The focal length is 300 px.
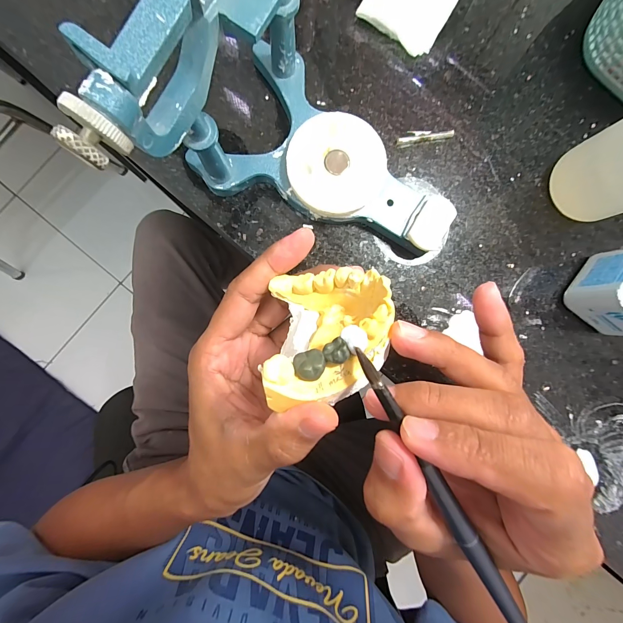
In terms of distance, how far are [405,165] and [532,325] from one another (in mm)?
130

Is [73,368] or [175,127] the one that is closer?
[175,127]

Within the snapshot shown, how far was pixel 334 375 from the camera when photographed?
11.4 centimetres

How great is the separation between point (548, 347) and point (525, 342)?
1.5cm

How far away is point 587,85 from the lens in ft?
0.631

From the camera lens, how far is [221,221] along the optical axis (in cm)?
18.0

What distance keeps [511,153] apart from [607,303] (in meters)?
0.106

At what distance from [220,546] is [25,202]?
1.163m

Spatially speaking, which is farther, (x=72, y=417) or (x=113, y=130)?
(x=72, y=417)

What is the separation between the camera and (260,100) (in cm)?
18.1

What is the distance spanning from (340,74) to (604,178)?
0.158 metres

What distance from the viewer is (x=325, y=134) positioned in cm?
16.5

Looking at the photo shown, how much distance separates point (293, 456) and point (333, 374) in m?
0.035

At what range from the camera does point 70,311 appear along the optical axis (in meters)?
0.943

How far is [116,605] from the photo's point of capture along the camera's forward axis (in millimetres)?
193

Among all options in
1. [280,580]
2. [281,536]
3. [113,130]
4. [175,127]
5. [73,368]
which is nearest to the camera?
[113,130]

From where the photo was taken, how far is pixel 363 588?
26.8 cm

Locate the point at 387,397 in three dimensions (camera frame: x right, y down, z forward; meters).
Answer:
(0.027, 0.031, 0.108)

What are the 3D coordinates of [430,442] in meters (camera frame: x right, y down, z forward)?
(0.039, 0.043, 0.098)

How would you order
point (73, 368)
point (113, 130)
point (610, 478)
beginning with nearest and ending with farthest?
point (113, 130)
point (610, 478)
point (73, 368)

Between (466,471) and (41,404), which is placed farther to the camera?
(41,404)

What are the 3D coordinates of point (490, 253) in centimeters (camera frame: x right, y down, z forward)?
(11.3, -3.7, 18.9)

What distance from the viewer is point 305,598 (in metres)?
0.238
